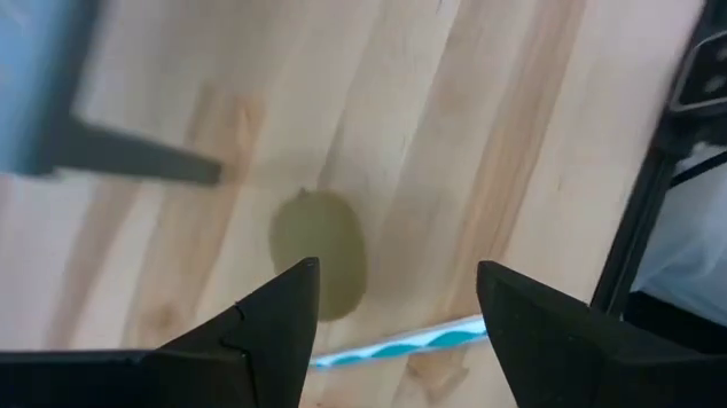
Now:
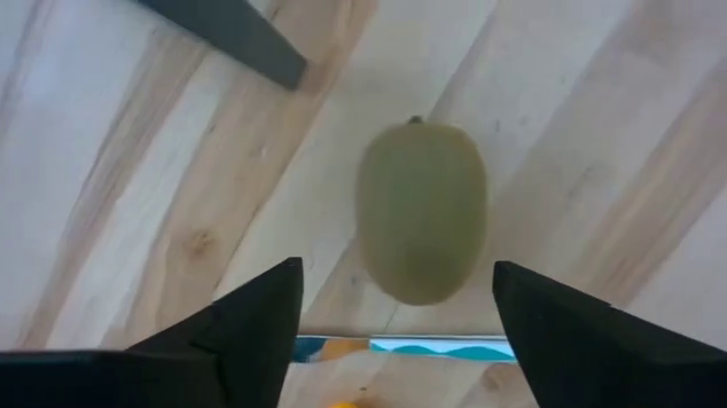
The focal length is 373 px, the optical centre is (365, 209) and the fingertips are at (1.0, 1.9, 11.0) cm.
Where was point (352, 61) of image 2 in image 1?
[256, 155]
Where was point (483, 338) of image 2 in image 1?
[398, 337]
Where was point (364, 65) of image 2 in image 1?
[265, 156]
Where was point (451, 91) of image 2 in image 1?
[330, 161]
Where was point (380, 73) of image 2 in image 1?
[277, 160]
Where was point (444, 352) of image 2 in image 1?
[369, 356]
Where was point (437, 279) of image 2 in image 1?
[339, 300]
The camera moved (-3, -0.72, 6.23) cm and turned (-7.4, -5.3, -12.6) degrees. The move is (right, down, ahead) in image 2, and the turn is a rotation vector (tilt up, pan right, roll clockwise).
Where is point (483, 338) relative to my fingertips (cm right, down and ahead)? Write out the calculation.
Match in image 1: (398, 337)
Lens distortion: small
Without the rotation = (398, 337) rotated by (7.4, 5.3, 12.6) degrees = (408, 294)
Disparity in x = 408 - 483 = -75 px
Pixels from centre = 408 - 365 = 43 px
Depth = (focal length × move right - pixels from centre × move ahead) / disparity = (373 × (-3) - 43 × 6.23) / (-75) = (-1119 - 267.89) / (-75) = -1386.89 / (-75) = 18.5 cm
Right of the camera = (x - centre x) × depth / focal length = (483 - 365) × 18.5 / 373 = 5.9 cm
Down from the camera = (y - centre y) × depth / focal length = (338 - 209) × 18.5 / 373 = 6.4 cm
Offset = (right, down, depth) - fingertips = (5.9, 6.4, 18.5) - (1.0, 1.9, 11.0) = (4.9, 4.5, 7.5) cm
Would the fingertips close on that exact spot? no
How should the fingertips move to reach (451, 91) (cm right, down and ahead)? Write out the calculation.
Match in image 1: (330, 161)
Lens distortion: small
Without the rotation = (330, 161) rotated by (7.4, 5.3, 12.6) degrees = (381, 109)
Disparity in x = 381 - 451 = -70 px
Pixels from centre = 381 - 365 = 16 px
Depth = (focal length × move right - pixels from centre × move ahead) / disparity = (373 × (-3) - 16 × 6.23) / (-70) = (-1119 - 99.68) / (-70) = -1218.68 / (-70) = 17.4 cm
Right of the camera = (x - centre x) × depth / focal length = (451 - 365) × 17.4 / 373 = 4.0 cm
Down from the camera = (y - centre y) × depth / focal length = (91 - 209) × 17.4 / 373 = -5.5 cm
Offset = (right, down, depth) - fingertips = (4.0, -5.5, 17.4) - (1.0, 1.9, 11.0) = (3.0, -7.4, 6.4) cm
Would the fingertips close on that exact spot? no
